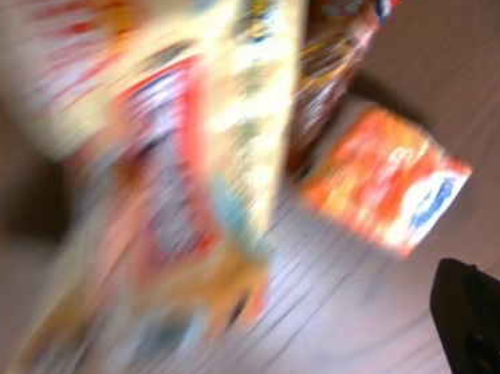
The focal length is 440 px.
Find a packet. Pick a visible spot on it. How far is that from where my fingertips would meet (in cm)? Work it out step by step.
Where the fingertips would meet: at (198, 308), depth ≈ 9.5 cm
Packet: at (384, 181), depth ≈ 19.0 cm
Forward = object depth − fingertip depth = 19.0 − 9.5 = 9.5 cm
Right of the fingertips ≈ 8.1 cm
Down from the fingertips ≈ -2.0 cm
Total distance = √(forward² + right² + down²) = √(9.5² + 8.1² + (-2.0)²) = 12.6 cm
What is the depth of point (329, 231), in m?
0.22
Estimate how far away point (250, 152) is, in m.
0.17
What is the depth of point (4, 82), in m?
0.15
